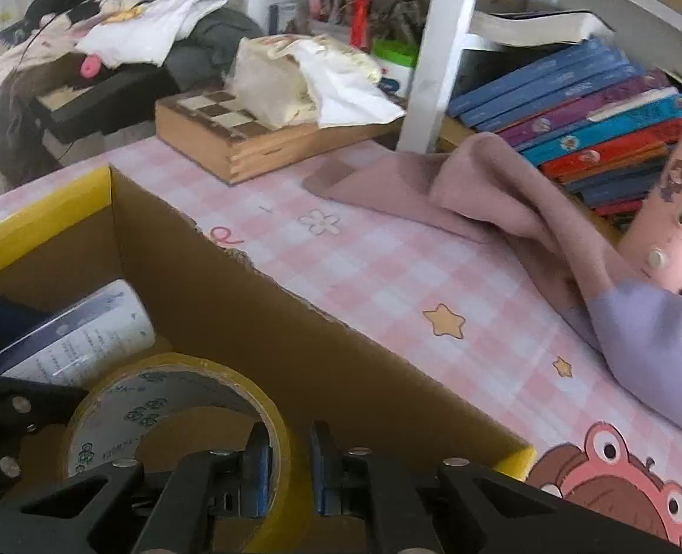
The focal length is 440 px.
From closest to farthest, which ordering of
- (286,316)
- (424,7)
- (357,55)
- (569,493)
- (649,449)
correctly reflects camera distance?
1. (286,316)
2. (569,493)
3. (649,449)
4. (357,55)
5. (424,7)

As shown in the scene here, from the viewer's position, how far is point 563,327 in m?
0.358

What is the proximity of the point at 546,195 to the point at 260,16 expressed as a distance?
60.3 centimetres

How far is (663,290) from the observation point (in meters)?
0.309

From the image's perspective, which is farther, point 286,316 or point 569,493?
point 569,493

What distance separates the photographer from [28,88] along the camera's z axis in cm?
52.3

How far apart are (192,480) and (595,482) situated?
0.975 ft

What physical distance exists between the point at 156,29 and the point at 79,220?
470mm

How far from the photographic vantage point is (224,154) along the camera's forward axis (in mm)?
394

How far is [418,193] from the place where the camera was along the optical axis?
0.397m

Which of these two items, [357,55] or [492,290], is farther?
[357,55]

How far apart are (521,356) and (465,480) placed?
10.76 inches

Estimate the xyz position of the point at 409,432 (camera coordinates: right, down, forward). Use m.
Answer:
(0.026, 0.055, 0.150)

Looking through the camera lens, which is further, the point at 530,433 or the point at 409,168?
the point at 409,168

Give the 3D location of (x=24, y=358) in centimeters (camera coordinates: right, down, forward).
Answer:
(-11.6, 2.7, 13.1)

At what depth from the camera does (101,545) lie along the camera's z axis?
0.053m

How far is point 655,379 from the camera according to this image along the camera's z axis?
0.293 meters

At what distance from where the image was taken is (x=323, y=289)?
1.092 ft

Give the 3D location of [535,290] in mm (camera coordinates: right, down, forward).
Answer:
(182, 8, 385)

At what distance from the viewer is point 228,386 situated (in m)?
0.127

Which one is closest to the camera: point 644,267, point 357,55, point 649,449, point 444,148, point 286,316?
point 286,316

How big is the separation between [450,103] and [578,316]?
309mm

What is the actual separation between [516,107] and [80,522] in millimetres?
549
